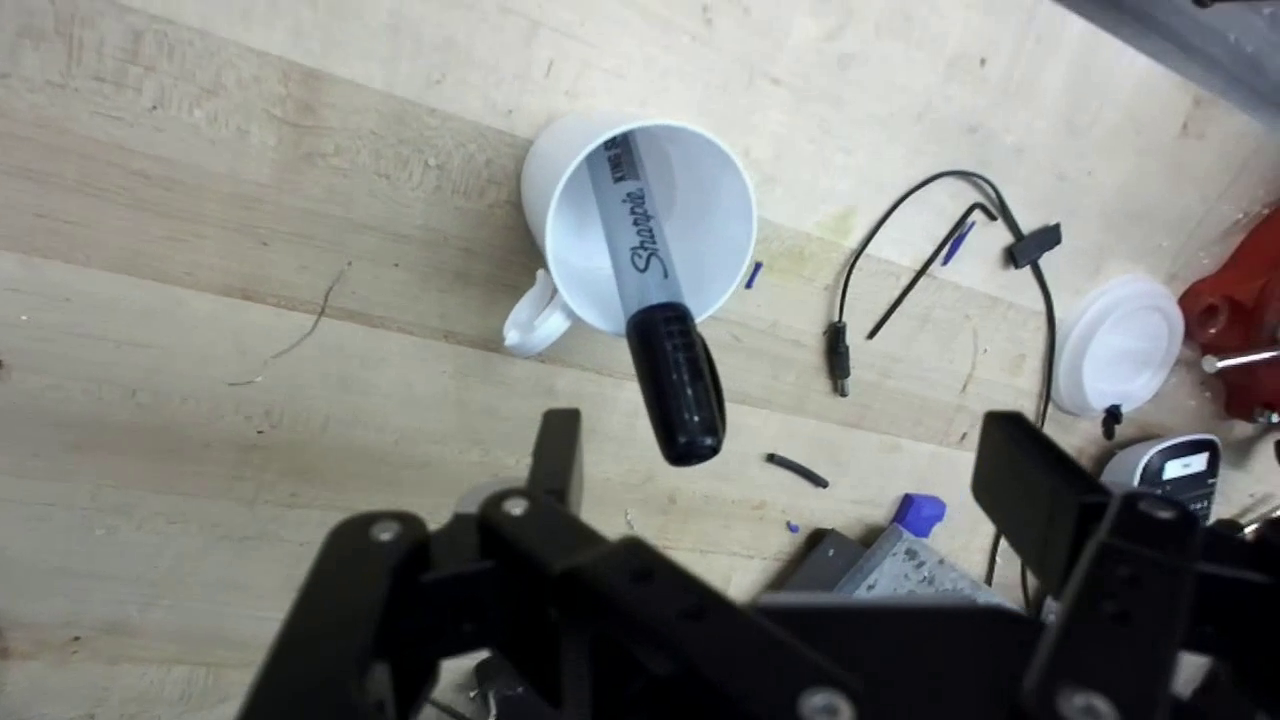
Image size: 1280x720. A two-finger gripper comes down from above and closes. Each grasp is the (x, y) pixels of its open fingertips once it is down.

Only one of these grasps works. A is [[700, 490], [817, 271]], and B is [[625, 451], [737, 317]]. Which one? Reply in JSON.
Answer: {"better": "B", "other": "misses"}

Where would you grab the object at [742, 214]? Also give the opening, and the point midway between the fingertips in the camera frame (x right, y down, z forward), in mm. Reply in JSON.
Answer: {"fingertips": [[513, 247], [766, 205]], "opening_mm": 89, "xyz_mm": [0, -46, 247]}

